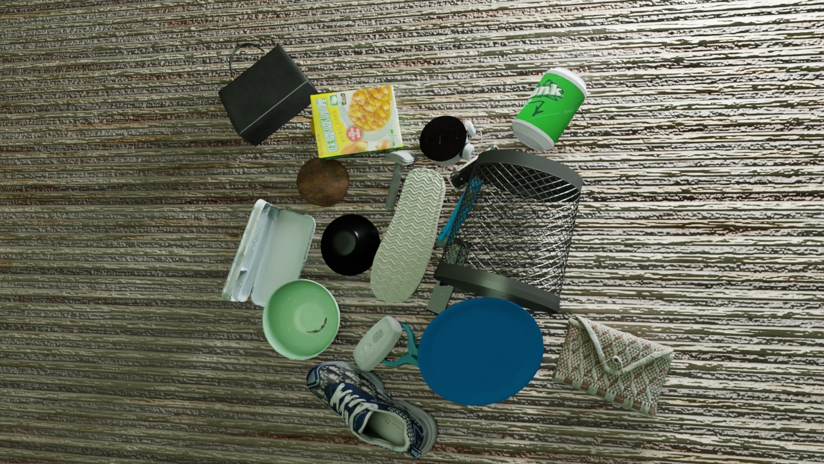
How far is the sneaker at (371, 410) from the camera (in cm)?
106.8
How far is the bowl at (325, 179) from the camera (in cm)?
119.6
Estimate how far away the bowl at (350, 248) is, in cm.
115.5
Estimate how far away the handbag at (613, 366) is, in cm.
103.6
